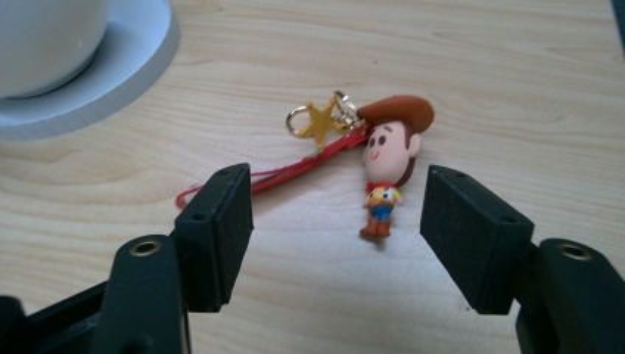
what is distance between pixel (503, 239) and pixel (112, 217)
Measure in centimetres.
I get 18.5 centimetres.
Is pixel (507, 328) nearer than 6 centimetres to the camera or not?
no
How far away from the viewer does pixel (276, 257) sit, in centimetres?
15.7 centimetres from the camera.
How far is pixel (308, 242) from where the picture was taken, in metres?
0.160 metres.
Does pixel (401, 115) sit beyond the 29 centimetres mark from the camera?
no
